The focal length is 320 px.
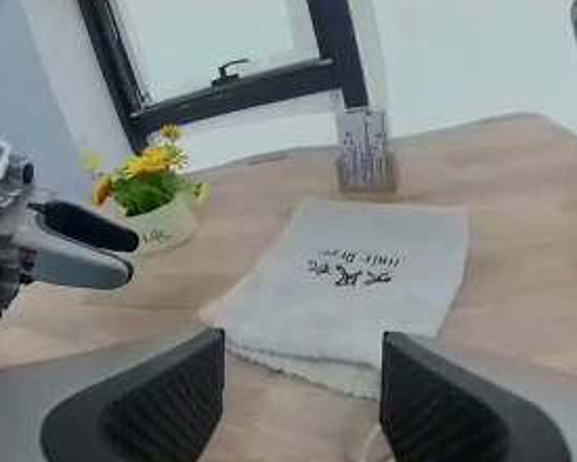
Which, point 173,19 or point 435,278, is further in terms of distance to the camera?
point 173,19

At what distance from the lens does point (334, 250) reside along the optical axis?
1.346ft

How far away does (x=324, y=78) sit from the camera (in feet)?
3.059

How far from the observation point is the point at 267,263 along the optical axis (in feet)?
1.363

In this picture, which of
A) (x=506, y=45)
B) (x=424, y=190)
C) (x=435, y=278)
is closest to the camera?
(x=435, y=278)

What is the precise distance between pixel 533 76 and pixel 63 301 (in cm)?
137.4

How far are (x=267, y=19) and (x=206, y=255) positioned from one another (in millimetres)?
853

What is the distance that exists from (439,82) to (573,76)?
0.483 meters

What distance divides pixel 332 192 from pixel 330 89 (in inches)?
21.47

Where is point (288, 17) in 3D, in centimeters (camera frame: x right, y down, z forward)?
(-0.4, -69.9, 89.6)

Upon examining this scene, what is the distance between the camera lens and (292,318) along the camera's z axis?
0.307 metres

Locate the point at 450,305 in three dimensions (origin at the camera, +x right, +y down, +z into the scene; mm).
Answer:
(156, 76, 289)

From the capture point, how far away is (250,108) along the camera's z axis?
105.9 centimetres

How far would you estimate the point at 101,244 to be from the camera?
0.297m

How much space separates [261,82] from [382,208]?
757mm

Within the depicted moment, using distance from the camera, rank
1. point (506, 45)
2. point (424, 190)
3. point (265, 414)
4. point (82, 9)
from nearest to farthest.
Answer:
point (265, 414), point (424, 190), point (506, 45), point (82, 9)

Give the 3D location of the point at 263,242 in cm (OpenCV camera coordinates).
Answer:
(-3.9, 1.8, 49.2)

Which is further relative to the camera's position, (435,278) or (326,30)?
(326,30)

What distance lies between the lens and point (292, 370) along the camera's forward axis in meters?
0.276

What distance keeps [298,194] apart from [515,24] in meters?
0.890

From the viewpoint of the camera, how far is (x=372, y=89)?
0.950 metres

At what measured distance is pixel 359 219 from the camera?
0.449 m

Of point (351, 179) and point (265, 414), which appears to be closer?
point (265, 414)
